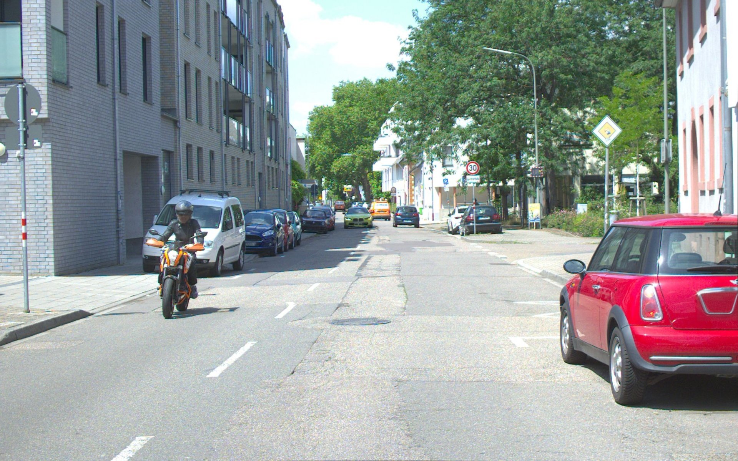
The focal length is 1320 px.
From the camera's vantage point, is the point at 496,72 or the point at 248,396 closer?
the point at 248,396

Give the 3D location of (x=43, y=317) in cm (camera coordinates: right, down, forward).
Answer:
(-450, 128, 1838)

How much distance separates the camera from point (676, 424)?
927cm

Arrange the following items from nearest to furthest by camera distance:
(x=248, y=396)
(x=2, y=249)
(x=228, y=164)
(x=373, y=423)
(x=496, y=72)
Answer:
(x=373, y=423) < (x=248, y=396) < (x=2, y=249) < (x=228, y=164) < (x=496, y=72)

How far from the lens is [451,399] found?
10284 millimetres

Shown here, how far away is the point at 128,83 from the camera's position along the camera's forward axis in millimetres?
33819

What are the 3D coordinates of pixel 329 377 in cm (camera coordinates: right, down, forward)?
(-33, 134, 1175)

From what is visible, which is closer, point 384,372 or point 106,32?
point 384,372

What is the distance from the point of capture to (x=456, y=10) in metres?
69.0

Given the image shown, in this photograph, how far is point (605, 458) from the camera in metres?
8.02

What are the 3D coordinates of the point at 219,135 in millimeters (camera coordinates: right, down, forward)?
(-5729, -3495, 51279)

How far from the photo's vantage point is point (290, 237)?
1696 inches

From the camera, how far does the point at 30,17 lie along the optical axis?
33.8 m

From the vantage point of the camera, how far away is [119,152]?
33027 mm

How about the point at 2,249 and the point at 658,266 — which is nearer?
the point at 658,266

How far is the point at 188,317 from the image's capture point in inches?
749

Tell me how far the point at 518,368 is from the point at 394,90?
64.9m

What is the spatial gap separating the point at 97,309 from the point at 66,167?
7428mm

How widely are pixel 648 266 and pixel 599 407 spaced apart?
3.79 ft

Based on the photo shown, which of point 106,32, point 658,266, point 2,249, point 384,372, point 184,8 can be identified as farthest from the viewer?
point 184,8

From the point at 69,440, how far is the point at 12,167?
1949cm

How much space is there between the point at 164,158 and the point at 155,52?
10.6 ft

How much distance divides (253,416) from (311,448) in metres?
1.49
